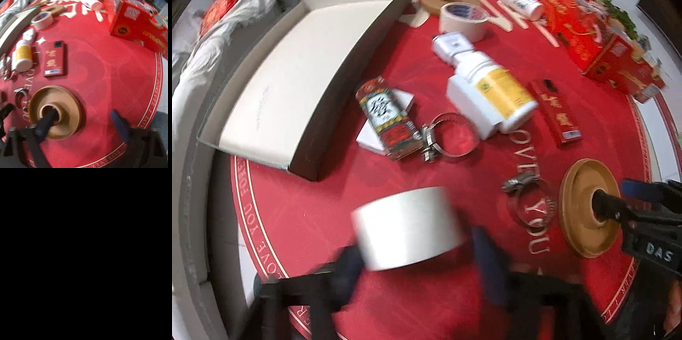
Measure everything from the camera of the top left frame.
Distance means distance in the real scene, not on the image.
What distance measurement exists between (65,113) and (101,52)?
0.387 feet

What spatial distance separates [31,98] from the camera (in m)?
0.11

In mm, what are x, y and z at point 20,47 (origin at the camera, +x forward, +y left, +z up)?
(100, 115, 70)

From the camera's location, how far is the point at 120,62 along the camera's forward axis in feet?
0.43

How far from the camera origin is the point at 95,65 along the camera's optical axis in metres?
0.13

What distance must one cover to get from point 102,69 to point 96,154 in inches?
5.97

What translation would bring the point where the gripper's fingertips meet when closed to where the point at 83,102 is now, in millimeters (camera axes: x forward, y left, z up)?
(-10, 1, 16)

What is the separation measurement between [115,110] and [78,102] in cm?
5.9

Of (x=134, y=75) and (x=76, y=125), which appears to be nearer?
(x=76, y=125)

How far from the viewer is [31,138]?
49 mm

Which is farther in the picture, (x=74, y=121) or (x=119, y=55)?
(x=119, y=55)

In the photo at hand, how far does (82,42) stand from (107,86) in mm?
92

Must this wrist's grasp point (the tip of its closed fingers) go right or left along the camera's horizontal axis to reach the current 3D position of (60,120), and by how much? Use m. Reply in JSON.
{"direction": "left", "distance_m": 0.034}

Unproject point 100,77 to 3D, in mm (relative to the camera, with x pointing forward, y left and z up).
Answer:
(124, -27, 10)

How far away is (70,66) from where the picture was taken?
12.7cm

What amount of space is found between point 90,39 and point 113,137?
0.18 metres

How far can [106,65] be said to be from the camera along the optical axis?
128mm

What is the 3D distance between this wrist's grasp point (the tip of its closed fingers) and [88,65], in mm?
74

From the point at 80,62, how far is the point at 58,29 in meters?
0.11

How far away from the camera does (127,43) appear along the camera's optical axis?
0.14 metres

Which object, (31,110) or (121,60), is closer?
(31,110)

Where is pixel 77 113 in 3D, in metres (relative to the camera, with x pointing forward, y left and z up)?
(0.109, 0.010, -0.043)

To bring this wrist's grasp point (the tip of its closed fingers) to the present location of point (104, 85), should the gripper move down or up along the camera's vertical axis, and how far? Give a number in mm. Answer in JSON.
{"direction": "up", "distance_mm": 41}

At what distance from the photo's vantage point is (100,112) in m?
0.11

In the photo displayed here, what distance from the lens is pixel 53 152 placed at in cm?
9.8
